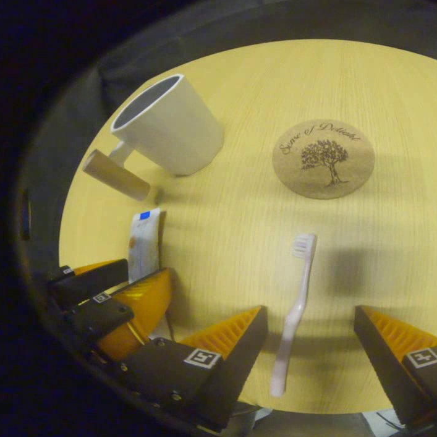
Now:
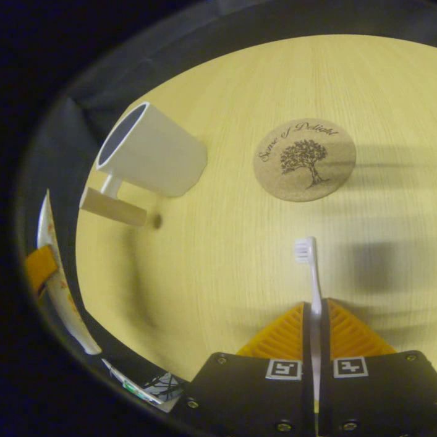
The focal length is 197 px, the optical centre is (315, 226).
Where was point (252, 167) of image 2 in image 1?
[270, 158]
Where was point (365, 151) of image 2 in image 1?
[383, 161]
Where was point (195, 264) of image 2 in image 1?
[193, 248]
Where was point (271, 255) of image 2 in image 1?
[277, 248]
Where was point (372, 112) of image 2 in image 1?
[394, 124]
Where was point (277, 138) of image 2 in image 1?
[300, 134]
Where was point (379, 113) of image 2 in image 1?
[400, 127]
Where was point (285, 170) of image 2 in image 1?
[305, 166]
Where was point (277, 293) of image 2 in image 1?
[278, 287]
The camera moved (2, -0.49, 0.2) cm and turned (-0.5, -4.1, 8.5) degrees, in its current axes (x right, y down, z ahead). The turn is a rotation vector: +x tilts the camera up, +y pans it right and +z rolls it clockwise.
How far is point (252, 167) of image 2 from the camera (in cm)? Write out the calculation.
Match in image 1: (270, 158)
Lens distortion: too large to triangulate
Depth ≈ 17.7 cm
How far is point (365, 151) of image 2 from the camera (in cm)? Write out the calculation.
Match in image 1: (383, 161)
Lens distortion: too large to triangulate
Depth ≈ 16.4 cm
